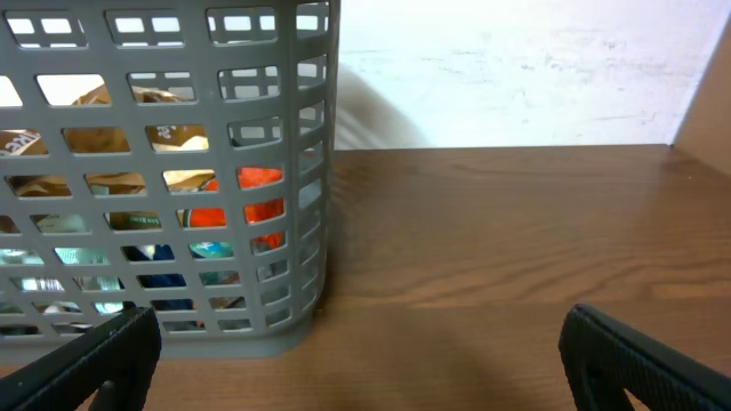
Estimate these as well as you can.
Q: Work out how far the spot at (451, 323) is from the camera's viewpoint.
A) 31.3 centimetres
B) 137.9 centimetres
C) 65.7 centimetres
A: A
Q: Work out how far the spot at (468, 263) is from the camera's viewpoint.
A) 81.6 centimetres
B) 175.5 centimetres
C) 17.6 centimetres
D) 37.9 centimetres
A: D
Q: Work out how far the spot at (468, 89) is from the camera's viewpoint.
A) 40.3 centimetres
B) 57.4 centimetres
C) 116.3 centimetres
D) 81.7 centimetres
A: B
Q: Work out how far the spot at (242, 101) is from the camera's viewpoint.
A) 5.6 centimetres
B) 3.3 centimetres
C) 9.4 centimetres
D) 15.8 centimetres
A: D
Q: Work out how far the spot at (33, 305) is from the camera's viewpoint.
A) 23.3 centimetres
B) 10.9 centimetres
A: A
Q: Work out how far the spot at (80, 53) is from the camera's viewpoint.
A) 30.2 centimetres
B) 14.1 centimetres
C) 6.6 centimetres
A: B
